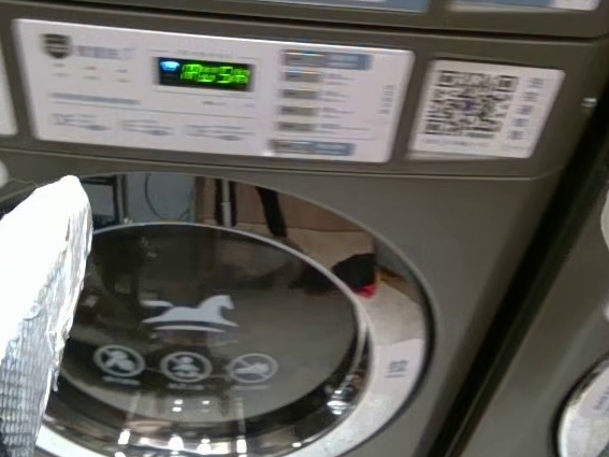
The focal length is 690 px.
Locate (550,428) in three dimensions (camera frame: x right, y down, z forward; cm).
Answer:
(29.4, 23.9, 84.3)

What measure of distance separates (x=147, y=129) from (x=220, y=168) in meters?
0.067

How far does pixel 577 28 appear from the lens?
501 mm

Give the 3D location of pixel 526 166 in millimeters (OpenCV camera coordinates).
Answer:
(188, -53, 596)

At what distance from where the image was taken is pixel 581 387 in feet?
2.563

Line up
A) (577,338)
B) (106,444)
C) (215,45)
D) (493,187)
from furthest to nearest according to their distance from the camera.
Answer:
(106,444)
(577,338)
(493,187)
(215,45)

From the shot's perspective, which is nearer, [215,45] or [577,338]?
[215,45]

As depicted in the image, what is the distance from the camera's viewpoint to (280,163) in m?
0.566

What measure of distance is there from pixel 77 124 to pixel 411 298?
36.7cm

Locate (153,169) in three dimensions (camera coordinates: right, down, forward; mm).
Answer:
(-125, -49, 569)

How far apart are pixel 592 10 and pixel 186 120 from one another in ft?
0.999

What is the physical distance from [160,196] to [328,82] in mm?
185

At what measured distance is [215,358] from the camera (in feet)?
2.552

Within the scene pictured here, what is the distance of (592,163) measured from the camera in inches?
25.30

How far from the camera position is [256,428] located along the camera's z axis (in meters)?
0.867

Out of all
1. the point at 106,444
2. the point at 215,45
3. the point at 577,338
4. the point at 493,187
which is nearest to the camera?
the point at 215,45

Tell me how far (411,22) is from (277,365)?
0.444m

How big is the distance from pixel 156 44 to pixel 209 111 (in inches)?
2.56

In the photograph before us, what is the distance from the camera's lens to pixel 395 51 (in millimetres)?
500

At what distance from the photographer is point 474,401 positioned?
2.944ft

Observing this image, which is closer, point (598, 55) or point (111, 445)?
point (598, 55)

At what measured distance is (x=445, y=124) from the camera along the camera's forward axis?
0.557 m

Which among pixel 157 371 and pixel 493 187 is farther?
pixel 157 371
